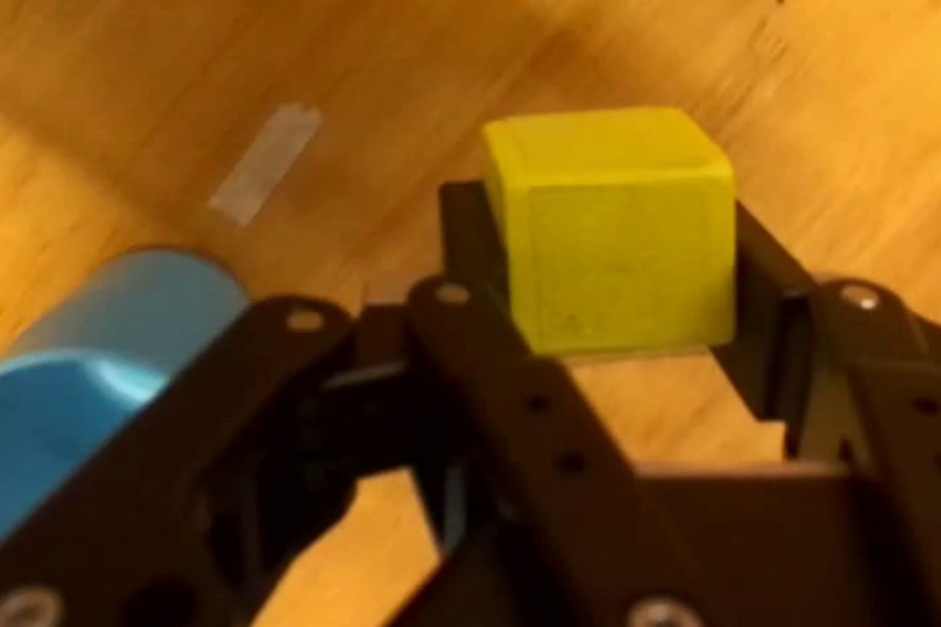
The yellow cube at 619,263 width in centimetres?

~3.4 cm

Need depth of the yellow cube at 619,263 from the camera. Report lengths in centimetres.

~14.6 cm

